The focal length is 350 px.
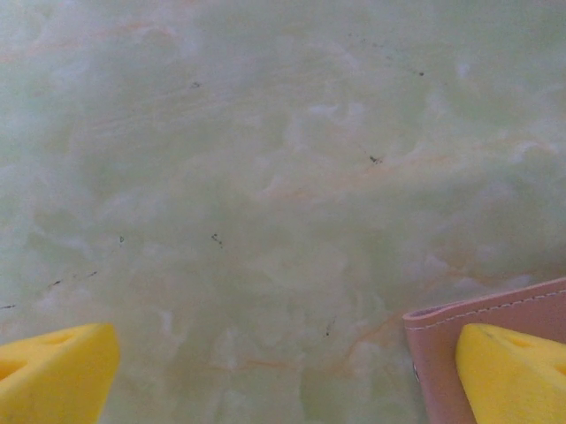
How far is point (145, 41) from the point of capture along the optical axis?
0.109 meters

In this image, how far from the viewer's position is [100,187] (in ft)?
0.349

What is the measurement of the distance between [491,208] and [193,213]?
3.52 inches

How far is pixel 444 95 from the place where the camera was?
0.346ft

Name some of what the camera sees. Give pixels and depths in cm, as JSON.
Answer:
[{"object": "card holder", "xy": [438, 352], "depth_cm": 9.5}]

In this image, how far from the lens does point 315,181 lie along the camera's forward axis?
0.105m

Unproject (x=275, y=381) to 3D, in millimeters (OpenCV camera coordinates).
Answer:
(-2, 50, 101)

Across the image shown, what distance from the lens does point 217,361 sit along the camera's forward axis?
10.2 cm

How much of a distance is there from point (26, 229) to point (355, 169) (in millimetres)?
103

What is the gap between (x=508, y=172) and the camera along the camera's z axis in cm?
10.3

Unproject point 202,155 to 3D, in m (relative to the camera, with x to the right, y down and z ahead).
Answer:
(-0.025, -0.017, 0.106)

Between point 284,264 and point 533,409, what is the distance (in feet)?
0.212

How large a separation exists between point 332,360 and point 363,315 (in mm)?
16

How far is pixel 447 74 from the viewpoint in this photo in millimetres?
106

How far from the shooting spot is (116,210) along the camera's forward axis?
0.347ft
